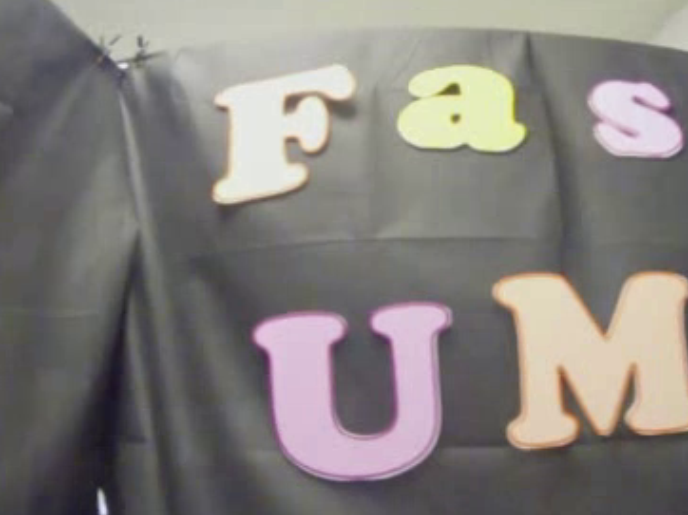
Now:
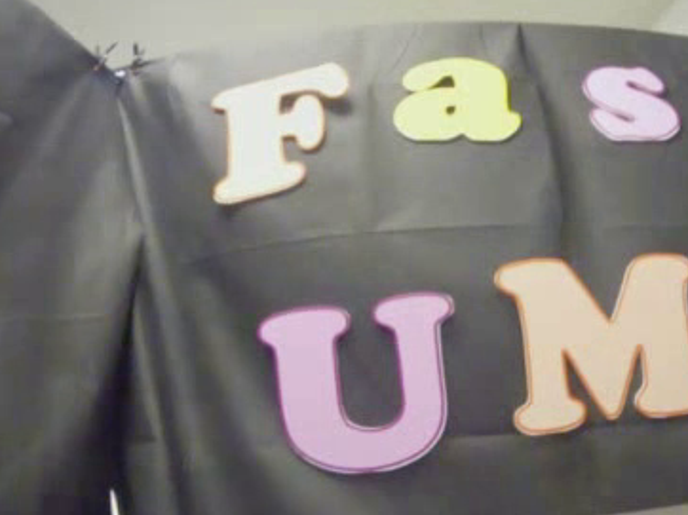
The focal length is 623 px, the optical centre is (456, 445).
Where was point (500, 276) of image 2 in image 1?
[499, 288]
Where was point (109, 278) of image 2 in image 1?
[104, 275]
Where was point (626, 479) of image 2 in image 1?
[614, 495]
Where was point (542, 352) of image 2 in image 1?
[537, 366]
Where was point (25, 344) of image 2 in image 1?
[19, 342]
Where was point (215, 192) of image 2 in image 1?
[214, 192]
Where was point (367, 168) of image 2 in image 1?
[370, 173]
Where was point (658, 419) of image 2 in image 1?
[648, 436]
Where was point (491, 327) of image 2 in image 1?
[487, 340]
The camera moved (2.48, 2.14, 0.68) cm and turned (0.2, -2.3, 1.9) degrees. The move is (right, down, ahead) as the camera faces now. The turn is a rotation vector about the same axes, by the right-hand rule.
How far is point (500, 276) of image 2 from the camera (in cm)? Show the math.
In image 1: (499, 288)
Lens distortion: too large to triangulate
Depth by eye ≈ 89.6 cm
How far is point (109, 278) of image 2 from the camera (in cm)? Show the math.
In image 1: (104, 275)
Lens distortion: too large to triangulate
Depth by eye ≈ 86.0 cm
